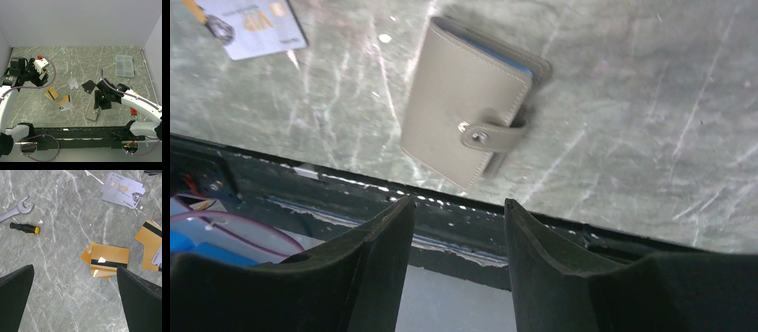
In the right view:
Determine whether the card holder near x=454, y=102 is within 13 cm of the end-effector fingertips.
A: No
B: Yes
B
